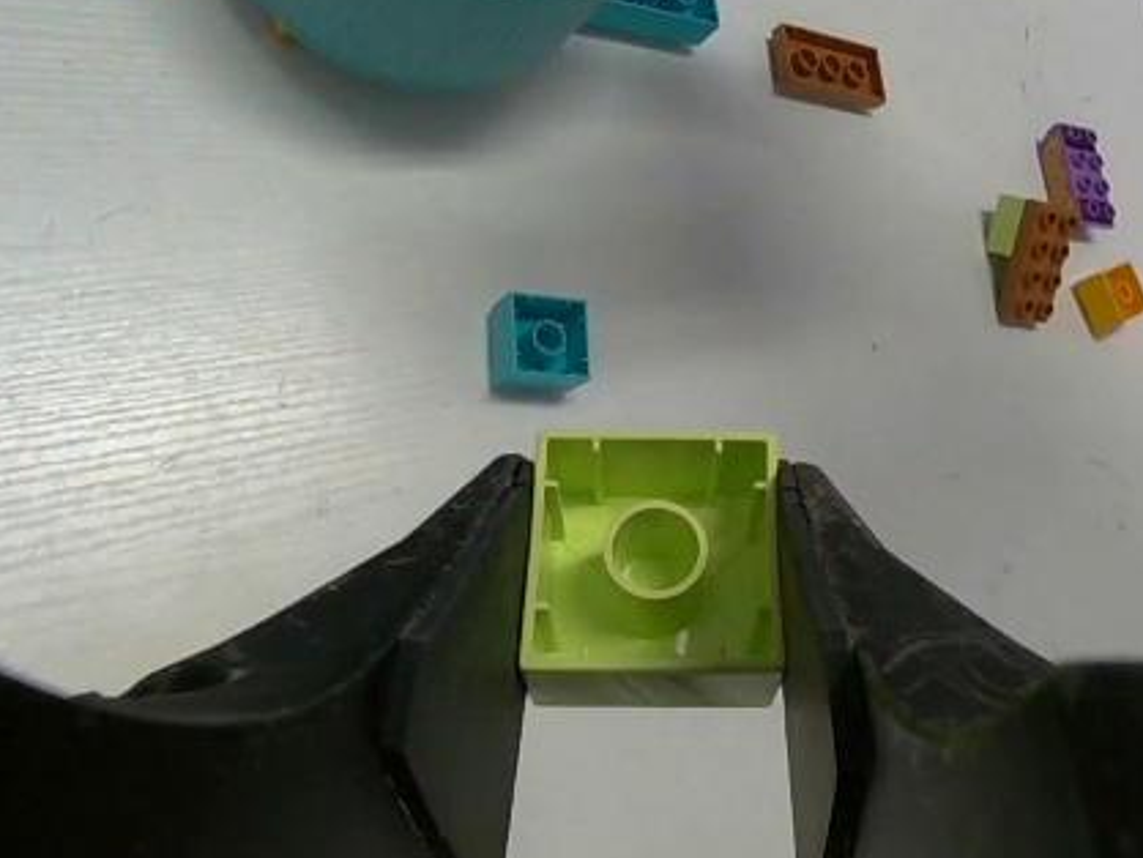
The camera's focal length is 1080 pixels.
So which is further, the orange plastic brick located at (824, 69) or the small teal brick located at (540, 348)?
orange plastic brick
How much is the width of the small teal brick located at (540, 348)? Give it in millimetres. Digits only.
37
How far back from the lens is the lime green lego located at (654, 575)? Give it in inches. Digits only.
5.7
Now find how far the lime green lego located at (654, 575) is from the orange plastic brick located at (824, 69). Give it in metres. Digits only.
0.438
